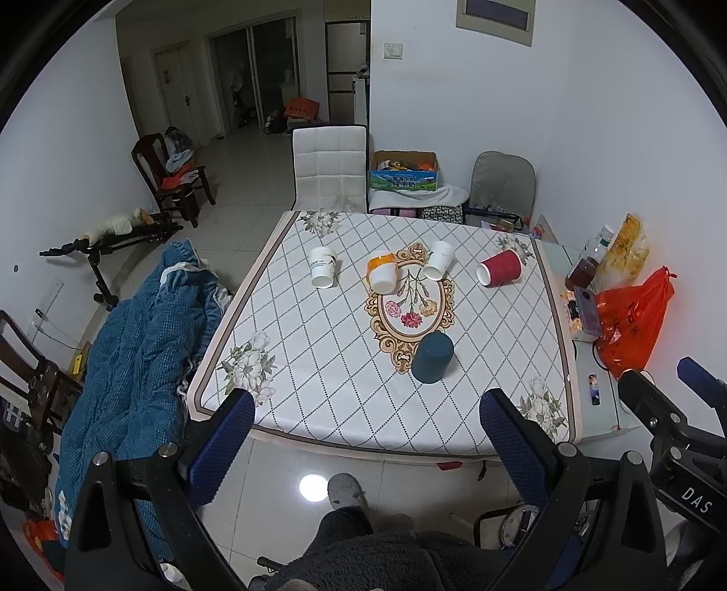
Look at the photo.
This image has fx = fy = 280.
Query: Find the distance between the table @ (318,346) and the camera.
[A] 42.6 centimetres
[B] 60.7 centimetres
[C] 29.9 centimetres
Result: B
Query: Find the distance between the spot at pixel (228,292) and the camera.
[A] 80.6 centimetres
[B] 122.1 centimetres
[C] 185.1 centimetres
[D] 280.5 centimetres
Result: B
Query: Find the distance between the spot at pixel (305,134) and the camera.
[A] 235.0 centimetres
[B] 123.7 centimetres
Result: B
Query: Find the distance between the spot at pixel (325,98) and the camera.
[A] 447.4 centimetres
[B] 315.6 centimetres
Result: B
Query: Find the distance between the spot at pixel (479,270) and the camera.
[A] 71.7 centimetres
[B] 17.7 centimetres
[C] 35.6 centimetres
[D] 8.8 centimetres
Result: A
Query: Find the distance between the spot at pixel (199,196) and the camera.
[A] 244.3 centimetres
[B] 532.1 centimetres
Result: A
